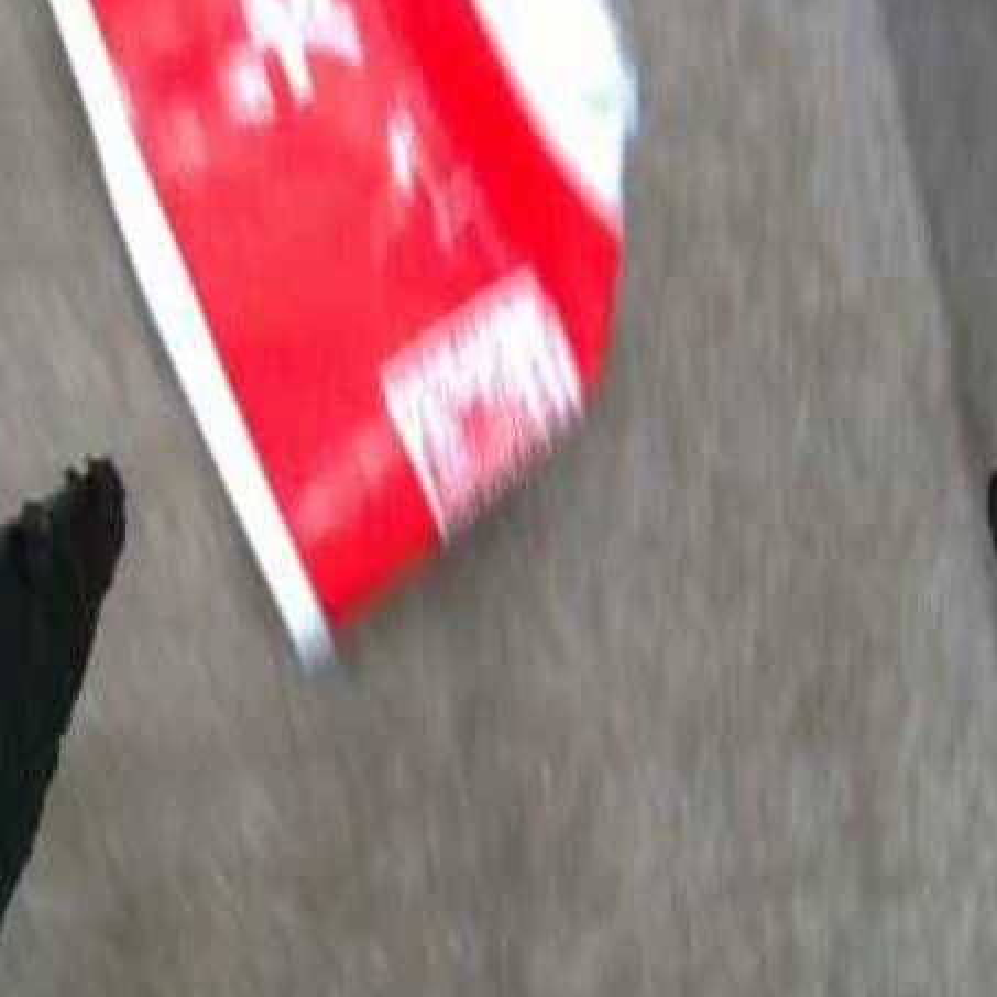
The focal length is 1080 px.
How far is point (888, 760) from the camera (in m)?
0.280
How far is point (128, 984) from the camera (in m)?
0.190
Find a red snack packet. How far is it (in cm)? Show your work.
Pixel: (333, 7)
Edge pixels: (110, 196), (615, 32)
Span in the image = sqrt((615 - 110)^2 + (196 - 32)^2) = 531 px
Actual span ≈ 10.4 cm
Distance = focal length * actual span / span in the image = 1080 * 10.4 / 531 = 21.2 cm
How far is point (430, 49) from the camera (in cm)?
22.6
